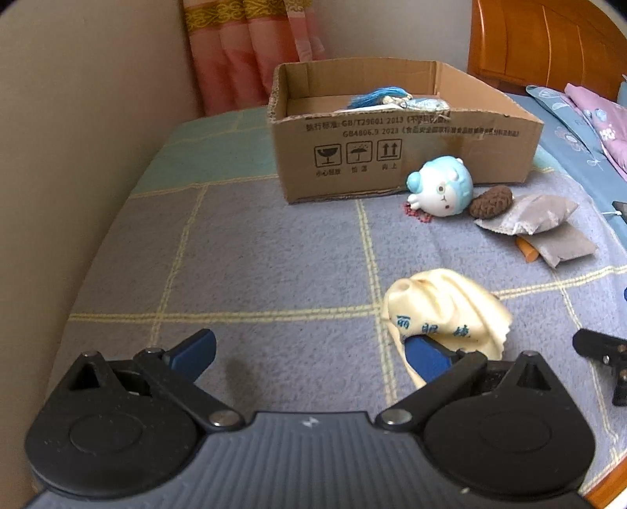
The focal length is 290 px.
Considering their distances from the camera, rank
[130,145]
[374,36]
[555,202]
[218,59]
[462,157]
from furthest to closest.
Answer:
[374,36], [218,59], [130,145], [462,157], [555,202]

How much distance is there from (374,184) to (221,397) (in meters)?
0.194

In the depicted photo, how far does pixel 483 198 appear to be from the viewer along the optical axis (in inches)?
7.34

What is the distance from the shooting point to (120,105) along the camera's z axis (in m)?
0.286

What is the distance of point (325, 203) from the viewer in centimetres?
24.0

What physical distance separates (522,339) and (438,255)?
0.280 feet

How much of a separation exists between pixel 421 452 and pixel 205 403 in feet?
0.171

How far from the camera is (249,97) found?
602 millimetres

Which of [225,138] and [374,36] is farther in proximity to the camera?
[374,36]

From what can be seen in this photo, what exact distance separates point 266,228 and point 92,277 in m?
0.170

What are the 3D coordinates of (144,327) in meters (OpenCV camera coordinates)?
(-0.116, 0.045, 0.178)

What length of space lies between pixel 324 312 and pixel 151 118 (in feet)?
1.372

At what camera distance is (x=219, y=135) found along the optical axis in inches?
13.97

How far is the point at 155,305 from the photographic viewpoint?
7.44 inches

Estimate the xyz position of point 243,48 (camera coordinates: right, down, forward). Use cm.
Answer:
(-15.0, -48.8, 51.8)

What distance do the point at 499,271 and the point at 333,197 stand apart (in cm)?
14.6

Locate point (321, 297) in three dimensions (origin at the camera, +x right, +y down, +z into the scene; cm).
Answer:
(0.8, 2.1, 18.3)

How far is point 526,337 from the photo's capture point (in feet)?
0.476

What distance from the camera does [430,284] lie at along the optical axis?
12.9 cm

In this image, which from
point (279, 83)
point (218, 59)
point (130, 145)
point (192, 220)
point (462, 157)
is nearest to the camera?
point (462, 157)

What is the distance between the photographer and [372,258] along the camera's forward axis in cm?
19.9

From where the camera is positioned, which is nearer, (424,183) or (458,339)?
(458,339)

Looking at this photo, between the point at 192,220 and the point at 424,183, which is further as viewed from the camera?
the point at 192,220
